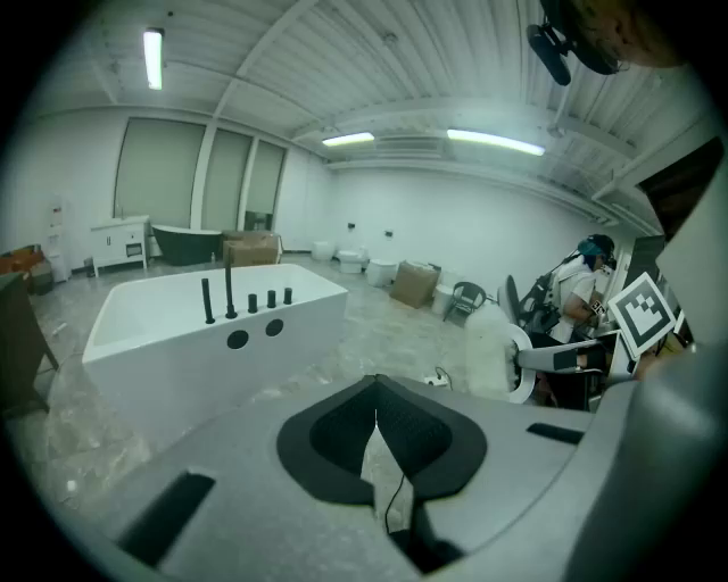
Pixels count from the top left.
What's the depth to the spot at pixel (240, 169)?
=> Approx. 106.5 inches
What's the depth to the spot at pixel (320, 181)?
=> Approx. 166.4 inches
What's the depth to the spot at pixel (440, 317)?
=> Approx. 104.1 inches
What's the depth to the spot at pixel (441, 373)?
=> Approx. 56.3 inches
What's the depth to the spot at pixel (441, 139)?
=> Approx. 84.6 inches
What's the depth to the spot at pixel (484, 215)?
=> Approx. 106.6 inches
